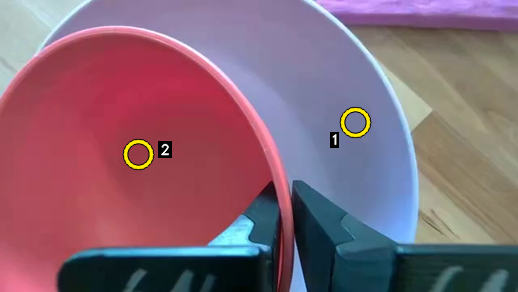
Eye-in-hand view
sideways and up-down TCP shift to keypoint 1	43 millimetres right; 15 millimetres up
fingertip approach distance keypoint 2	33 millimetres
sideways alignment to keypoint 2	77 millimetres left
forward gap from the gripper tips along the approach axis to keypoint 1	52 millimetres
